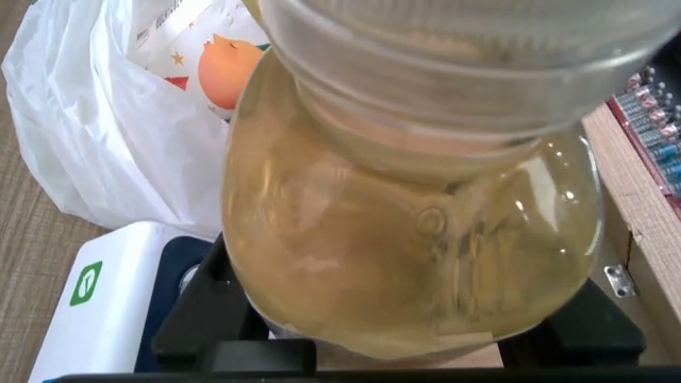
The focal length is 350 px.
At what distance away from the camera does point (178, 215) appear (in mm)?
163

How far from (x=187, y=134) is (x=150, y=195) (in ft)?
0.11

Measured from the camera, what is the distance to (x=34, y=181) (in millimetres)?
175

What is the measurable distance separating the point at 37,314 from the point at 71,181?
0.207ft

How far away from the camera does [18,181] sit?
0.17 m

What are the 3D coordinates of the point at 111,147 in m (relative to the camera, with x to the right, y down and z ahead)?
(-0.105, -0.019, 0.159)

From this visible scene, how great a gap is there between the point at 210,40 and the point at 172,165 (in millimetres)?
63

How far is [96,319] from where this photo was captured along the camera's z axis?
5.58 inches

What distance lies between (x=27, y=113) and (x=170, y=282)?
0.391ft

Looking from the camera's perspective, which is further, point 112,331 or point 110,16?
point 110,16

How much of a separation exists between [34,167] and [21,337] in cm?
8.1

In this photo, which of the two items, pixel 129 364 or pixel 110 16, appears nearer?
pixel 129 364

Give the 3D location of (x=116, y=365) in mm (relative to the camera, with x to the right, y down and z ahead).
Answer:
(-84, 66, 128)

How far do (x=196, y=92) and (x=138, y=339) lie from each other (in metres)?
0.12

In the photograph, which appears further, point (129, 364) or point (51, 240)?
point (51, 240)

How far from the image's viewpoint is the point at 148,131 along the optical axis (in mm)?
155

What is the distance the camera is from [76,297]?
0.510 feet

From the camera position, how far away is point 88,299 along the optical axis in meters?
0.15

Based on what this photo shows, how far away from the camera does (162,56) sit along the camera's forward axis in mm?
174

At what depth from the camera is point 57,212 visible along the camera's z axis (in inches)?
7.03

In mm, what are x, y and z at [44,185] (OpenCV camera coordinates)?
(-150, -2, 175)
